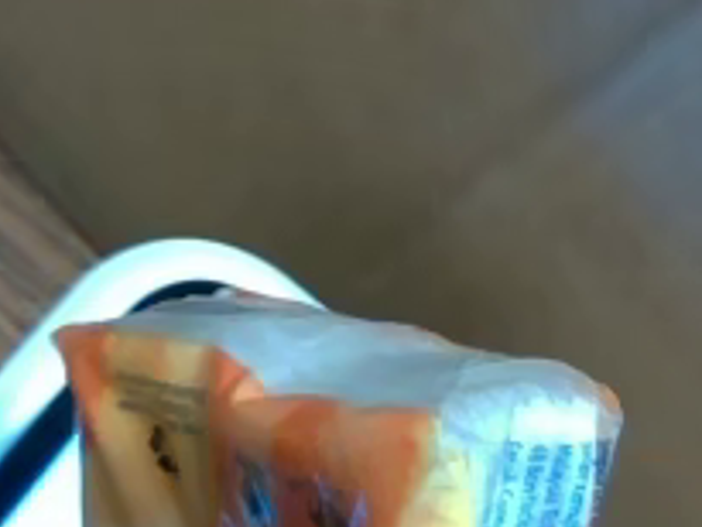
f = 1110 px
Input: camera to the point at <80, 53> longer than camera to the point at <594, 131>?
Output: Yes
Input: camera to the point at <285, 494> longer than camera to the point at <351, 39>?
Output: No
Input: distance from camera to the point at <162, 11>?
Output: 0.233 m
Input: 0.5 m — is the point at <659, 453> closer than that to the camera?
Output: Yes
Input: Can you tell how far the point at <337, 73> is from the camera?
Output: 0.218 m
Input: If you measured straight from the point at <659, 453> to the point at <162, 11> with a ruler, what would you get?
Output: 0.133 m
